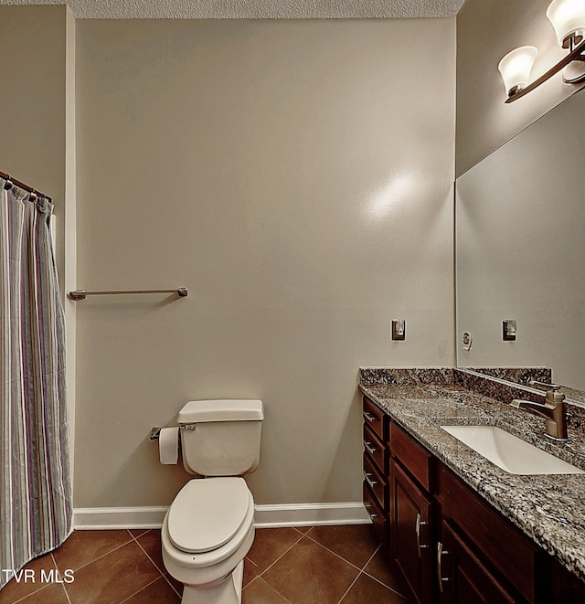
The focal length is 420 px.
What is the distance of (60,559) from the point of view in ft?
6.42

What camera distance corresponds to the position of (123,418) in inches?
88.4

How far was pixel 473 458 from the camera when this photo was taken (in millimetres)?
1182

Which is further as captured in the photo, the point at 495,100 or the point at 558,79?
the point at 495,100

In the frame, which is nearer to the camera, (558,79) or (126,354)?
(558,79)

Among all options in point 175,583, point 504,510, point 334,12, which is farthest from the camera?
point 334,12

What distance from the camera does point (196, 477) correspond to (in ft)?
7.09

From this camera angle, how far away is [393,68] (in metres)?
2.29

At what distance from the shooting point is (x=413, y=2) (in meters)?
2.18

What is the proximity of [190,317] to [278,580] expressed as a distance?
1.31 meters

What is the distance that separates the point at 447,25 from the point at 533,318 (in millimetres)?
1717

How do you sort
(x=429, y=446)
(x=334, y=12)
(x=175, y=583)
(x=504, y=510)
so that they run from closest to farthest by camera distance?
(x=504, y=510)
(x=429, y=446)
(x=175, y=583)
(x=334, y=12)

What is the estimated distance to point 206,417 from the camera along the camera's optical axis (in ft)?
6.68

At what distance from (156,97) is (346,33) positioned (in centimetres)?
110

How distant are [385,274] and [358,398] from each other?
0.70 meters

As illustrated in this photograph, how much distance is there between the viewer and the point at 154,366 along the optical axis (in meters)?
2.25

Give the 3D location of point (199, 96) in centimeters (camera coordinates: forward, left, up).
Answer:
(227, 51, 112)

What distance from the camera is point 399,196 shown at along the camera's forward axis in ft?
7.54

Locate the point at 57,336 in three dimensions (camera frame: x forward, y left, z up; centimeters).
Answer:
(200, 113, -17)

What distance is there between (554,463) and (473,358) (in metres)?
0.94

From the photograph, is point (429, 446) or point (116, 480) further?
point (116, 480)

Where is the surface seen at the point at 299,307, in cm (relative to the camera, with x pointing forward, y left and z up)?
(227, -4, -3)

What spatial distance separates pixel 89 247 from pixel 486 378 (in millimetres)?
2146
